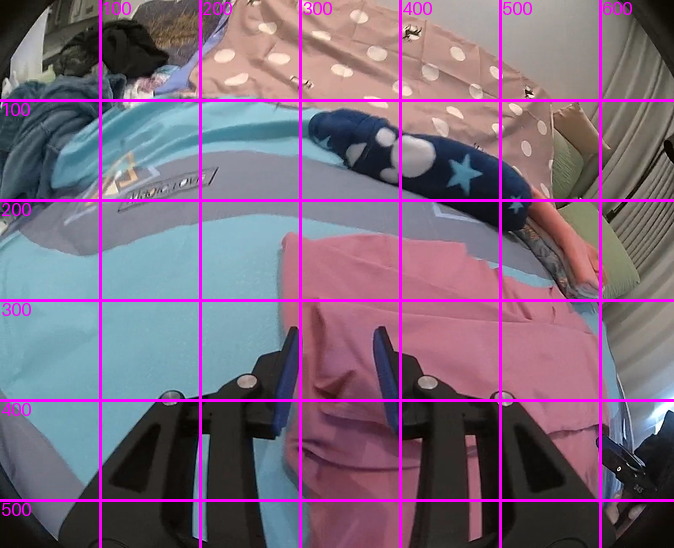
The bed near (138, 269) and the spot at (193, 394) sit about 135 mm from each other.
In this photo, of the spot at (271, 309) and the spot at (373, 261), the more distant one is the spot at (373, 261).
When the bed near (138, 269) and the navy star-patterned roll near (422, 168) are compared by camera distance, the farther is the navy star-patterned roll.
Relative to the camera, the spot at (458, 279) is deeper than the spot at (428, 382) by 143 mm.
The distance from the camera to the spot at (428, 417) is 63 mm.
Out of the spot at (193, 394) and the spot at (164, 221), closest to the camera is the spot at (193, 394).
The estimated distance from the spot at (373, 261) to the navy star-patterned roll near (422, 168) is 204 mm.
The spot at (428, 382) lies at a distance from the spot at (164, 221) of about 269 mm.
